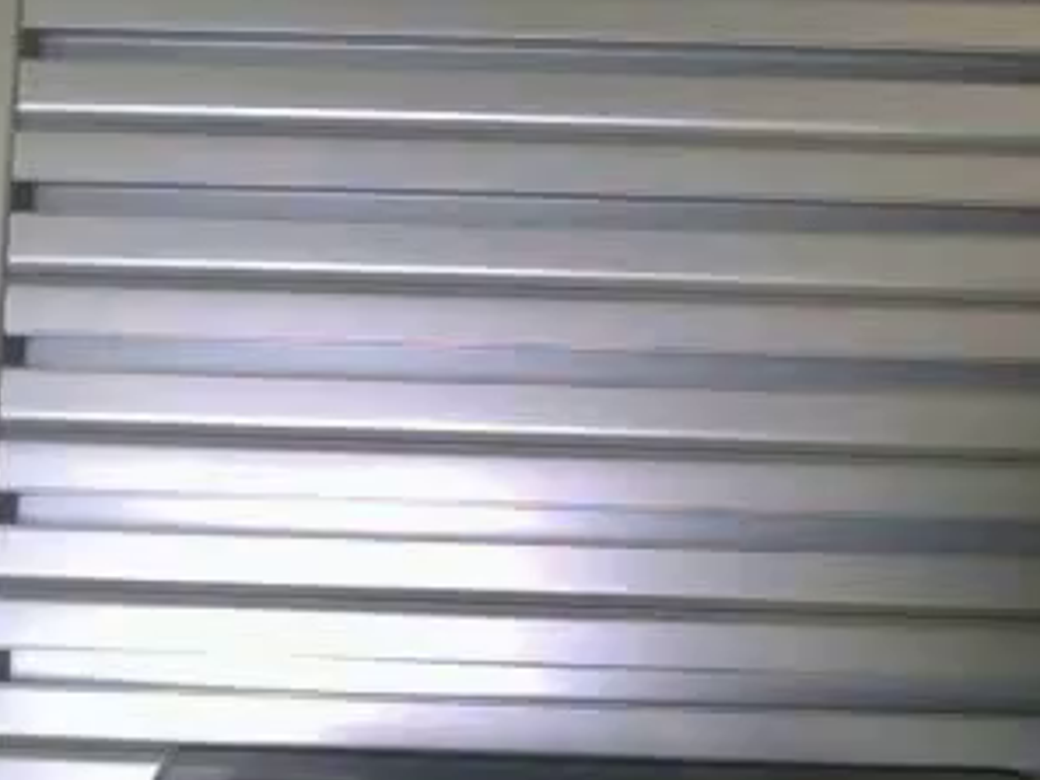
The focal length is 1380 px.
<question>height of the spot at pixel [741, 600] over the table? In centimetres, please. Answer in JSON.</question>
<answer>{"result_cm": 0.0}</answer>
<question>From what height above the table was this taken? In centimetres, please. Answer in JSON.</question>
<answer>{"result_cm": 34.8}</answer>
